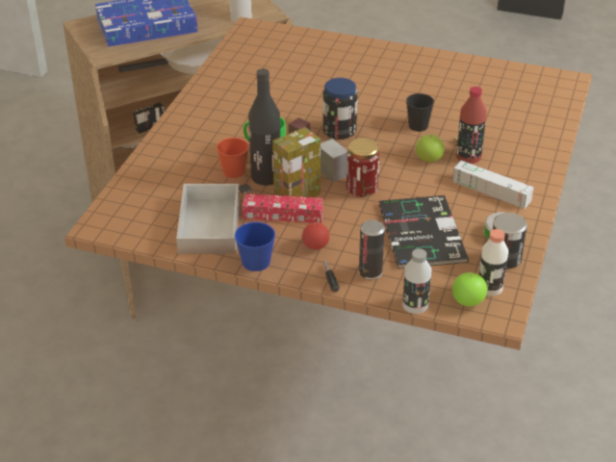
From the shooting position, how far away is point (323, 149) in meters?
2.703

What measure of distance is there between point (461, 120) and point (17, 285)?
1.739 m

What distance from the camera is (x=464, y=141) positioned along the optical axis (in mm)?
2746

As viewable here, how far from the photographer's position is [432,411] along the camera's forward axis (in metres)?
3.272

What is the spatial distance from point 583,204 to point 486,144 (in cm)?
132.1

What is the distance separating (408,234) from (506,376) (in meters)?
1.014

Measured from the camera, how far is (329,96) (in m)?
2.793

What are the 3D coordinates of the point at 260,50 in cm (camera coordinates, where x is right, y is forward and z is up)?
(-13.9, 321.9, 52.7)

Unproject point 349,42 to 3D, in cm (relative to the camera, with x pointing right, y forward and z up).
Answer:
(12.4, 325.1, 55.5)

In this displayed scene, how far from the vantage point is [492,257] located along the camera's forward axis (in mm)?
2335

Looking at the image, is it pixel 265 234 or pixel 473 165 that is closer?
pixel 265 234

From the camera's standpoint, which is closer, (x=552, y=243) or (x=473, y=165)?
(x=473, y=165)

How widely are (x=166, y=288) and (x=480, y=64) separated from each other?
4.248 ft

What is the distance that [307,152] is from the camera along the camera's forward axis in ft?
8.458

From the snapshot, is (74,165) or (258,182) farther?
(74,165)

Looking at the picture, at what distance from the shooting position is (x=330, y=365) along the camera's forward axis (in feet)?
11.219

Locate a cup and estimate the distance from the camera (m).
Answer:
(255, 244), 2.501 m

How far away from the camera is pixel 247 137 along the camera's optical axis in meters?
2.814
